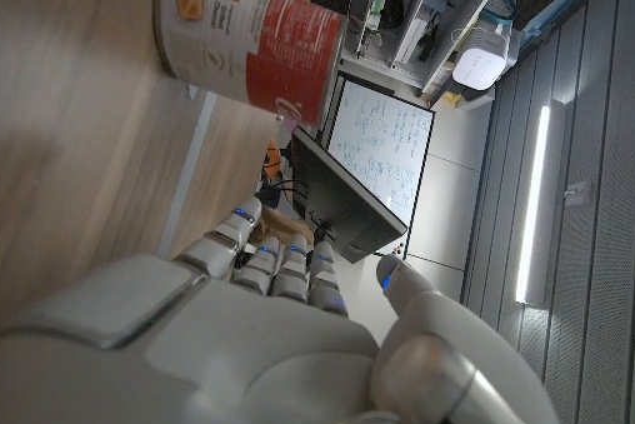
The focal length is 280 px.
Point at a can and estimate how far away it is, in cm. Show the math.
Location: (253, 49)
Edge pixels: (154, 19), (335, 70)
Size in pixels = sqrt((335 - 154)^2 + (70 - 19)^2) = 188 px
True size ≈ 10.4 cm
Distance = focal length * true size / size in pixels = 280 * 10.4 / 188 = 15.5 cm
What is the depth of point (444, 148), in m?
2.629
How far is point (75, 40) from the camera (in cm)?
11.5
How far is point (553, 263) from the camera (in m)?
1.673
